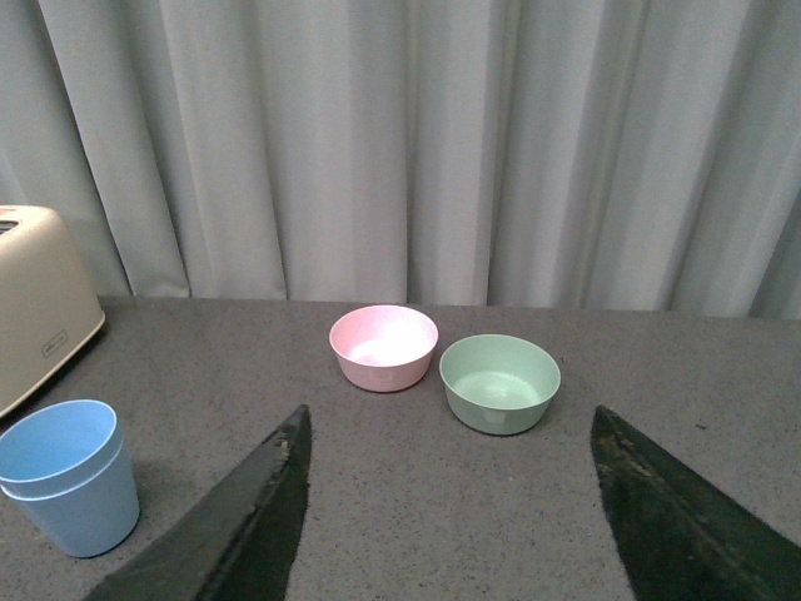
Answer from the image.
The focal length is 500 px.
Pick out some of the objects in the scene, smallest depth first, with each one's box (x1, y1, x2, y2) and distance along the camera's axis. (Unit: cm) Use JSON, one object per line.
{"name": "blue plastic cup", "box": [0, 399, 139, 557], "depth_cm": 37.8}
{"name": "green bowl", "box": [439, 334, 561, 436], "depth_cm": 53.8}
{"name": "beige toaster", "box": [0, 205, 105, 417], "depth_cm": 53.9}
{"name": "pink bowl", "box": [329, 306, 438, 392], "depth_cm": 59.9}
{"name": "gray curtain", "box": [0, 0, 801, 318], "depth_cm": 60.8}

